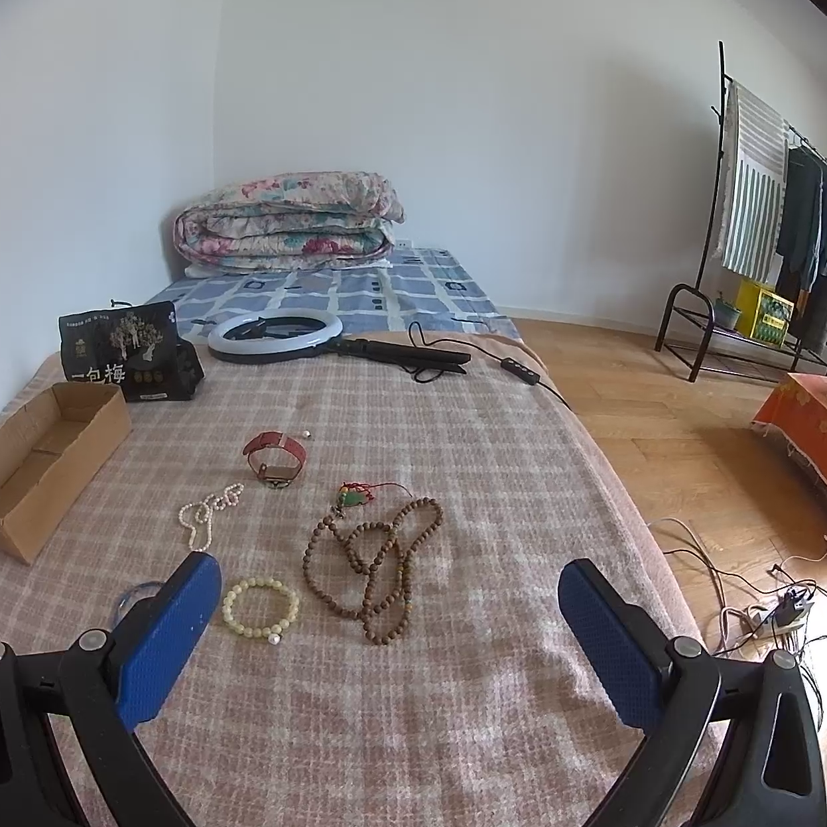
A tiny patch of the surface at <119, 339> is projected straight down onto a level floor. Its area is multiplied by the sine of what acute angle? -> Approx. 5°
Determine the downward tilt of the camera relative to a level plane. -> Approx. 33°
